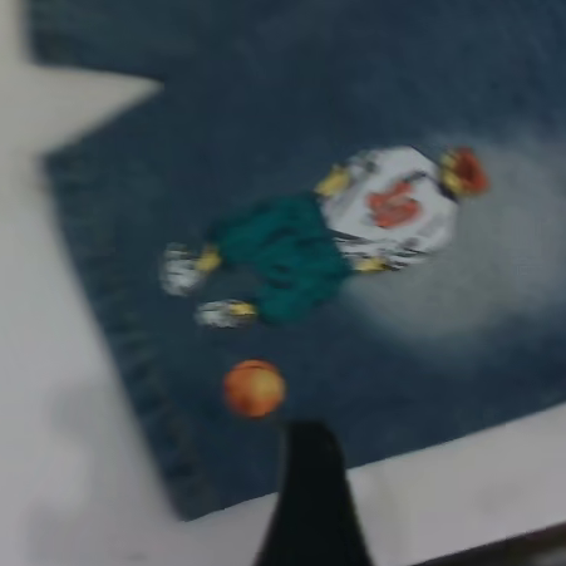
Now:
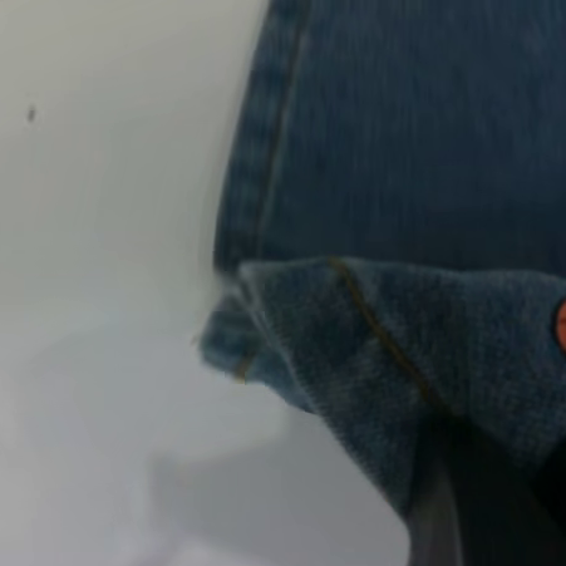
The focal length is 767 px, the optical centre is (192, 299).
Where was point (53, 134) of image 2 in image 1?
out of view
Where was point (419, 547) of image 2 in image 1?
on the gripper
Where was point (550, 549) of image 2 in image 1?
on the gripper
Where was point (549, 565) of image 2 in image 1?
on the gripper
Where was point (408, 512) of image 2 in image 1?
on the gripper
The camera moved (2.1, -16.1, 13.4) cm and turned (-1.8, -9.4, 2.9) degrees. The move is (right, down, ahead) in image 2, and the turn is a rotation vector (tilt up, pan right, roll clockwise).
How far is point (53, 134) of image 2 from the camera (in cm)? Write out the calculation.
In image 1: out of view, so can't triangulate
Depth by eye ≈ 30.5 cm
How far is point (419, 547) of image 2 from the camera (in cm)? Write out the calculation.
In image 1: it moves with the camera, so can't triangulate
Depth by eye ≈ 12.1 cm
